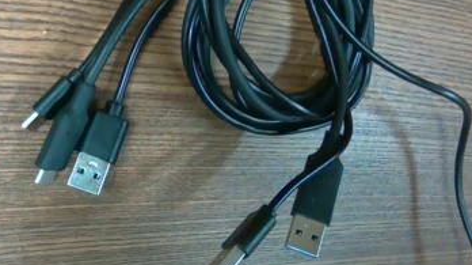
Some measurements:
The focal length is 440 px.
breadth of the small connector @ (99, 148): 1.3 centimeters
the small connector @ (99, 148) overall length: 3.4 centimeters
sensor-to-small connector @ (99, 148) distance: 15.9 centimeters
